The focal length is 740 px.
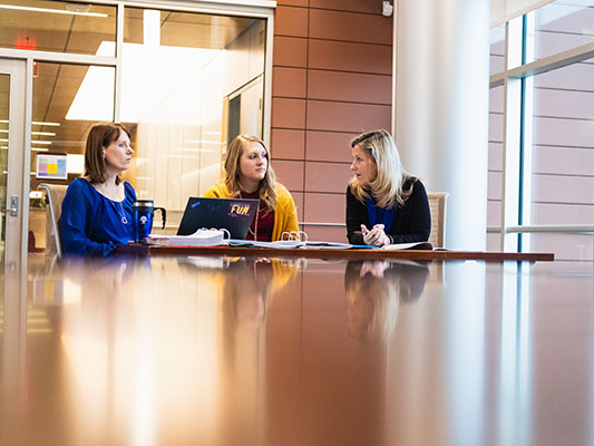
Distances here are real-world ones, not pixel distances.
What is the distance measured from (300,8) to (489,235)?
9.37 feet

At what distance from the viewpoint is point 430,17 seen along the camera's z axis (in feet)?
17.2

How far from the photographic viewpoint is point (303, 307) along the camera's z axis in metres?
0.42

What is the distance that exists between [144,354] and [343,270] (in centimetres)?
79

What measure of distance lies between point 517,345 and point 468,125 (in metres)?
5.14

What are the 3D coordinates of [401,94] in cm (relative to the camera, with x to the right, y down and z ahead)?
(76, -93, 534)

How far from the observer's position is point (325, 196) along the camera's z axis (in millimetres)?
6531

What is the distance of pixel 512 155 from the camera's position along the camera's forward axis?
6.96 m

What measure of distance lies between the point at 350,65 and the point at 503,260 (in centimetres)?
503

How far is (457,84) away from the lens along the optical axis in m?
5.21

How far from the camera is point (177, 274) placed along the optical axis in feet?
2.68

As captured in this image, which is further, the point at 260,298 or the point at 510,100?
the point at 510,100

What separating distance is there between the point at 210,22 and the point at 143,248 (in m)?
4.87

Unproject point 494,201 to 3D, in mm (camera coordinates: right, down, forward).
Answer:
(1916, -211, 7151)

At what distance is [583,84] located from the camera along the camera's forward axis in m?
6.61

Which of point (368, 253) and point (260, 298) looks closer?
point (260, 298)

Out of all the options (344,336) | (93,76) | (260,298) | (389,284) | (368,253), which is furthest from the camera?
(93,76)

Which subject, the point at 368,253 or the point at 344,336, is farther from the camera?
the point at 368,253

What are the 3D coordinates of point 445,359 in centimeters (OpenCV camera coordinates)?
(5, 4, 22)

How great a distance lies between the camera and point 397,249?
2.12 m

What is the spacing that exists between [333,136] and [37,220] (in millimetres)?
2631

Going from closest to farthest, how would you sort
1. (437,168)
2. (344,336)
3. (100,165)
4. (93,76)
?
(344,336) → (100,165) → (437,168) → (93,76)

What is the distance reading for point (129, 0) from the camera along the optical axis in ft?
20.4
